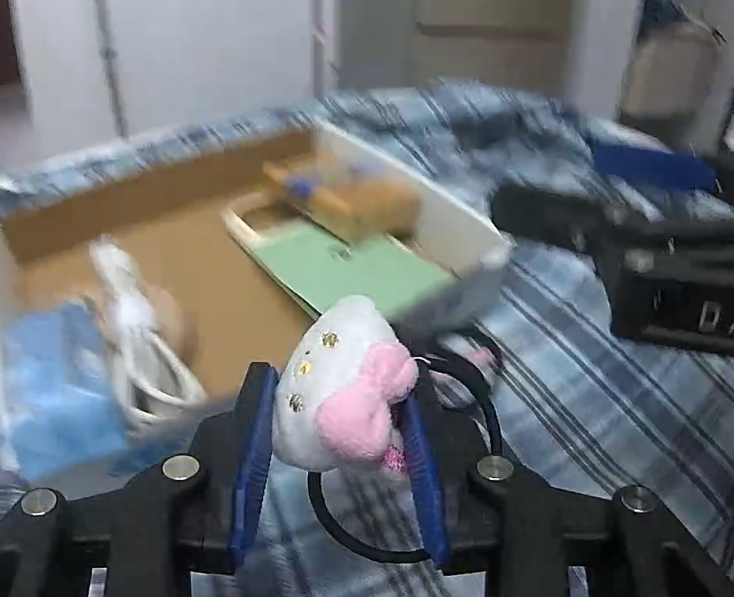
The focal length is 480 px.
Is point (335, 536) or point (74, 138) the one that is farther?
point (74, 138)

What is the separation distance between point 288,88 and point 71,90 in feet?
2.200

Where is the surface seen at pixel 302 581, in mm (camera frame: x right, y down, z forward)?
(-21, 100, 147)

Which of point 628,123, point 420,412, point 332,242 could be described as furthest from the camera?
point 628,123

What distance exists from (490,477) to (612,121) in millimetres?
1922

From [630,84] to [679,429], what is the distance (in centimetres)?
183.6

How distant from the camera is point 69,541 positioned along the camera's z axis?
0.062 metres

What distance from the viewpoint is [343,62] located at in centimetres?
136.2

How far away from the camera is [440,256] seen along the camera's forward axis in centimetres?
28.1

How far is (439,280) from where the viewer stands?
23.9cm

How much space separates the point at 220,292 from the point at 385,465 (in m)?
0.175

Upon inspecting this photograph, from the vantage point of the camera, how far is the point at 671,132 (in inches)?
82.69

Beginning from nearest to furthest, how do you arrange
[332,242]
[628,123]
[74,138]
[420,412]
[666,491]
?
[420,412]
[666,491]
[332,242]
[74,138]
[628,123]

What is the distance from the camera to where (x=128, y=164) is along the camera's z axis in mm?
354

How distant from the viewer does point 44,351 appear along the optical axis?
0.466 feet

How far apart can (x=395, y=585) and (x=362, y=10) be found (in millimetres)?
1349

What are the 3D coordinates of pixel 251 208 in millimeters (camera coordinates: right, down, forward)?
(-74, -57, 298)

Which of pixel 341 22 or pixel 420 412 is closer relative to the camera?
pixel 420 412

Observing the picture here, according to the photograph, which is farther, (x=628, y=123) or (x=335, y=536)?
(x=628, y=123)

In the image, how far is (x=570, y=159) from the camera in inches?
14.24

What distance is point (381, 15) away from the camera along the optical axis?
3.574ft

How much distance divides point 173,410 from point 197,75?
4.381ft

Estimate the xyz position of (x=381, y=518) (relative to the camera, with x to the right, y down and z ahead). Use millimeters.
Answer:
(6, 83, 168)
